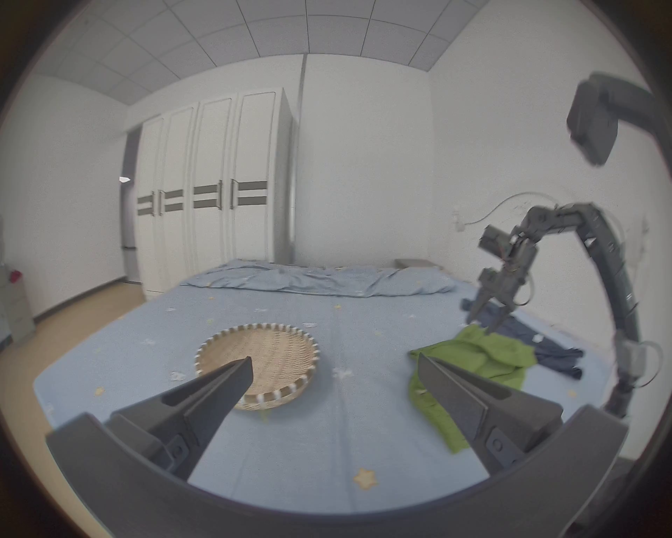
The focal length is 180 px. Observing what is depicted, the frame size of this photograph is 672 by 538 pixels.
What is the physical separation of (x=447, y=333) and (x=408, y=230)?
1.575 m

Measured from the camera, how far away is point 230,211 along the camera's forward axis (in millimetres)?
1293

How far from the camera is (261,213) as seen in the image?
1320 millimetres

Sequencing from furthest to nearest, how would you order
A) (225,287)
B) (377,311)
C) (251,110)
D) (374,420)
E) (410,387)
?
(251,110) → (225,287) → (377,311) → (410,387) → (374,420)

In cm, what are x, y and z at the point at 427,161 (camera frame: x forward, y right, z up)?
(176.0, 104.9, 123.0)

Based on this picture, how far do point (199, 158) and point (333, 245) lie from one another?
1.530 m

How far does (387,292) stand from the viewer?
92.6cm

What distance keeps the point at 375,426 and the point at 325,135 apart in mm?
2207

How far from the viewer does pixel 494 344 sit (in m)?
0.471

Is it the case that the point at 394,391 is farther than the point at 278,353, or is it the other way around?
the point at 278,353

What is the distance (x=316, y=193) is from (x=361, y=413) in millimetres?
1859

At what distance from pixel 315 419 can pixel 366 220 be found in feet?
6.025

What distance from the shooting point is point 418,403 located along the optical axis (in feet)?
0.966

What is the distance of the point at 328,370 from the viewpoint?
414 millimetres

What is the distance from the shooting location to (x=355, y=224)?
1.895 m

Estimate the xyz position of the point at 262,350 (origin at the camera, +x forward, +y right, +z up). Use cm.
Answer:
(45.7, -20.2, -22.7)

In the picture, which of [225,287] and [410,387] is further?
[225,287]

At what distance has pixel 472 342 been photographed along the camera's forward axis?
451 millimetres

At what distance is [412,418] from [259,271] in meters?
0.977

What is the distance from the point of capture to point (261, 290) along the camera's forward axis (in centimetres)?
90.4

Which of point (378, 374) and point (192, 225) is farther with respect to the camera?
point (192, 225)

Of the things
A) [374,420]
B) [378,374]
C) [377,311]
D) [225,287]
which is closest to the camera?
[374,420]

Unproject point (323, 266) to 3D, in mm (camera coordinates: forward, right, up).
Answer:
(1979, -135, 30)
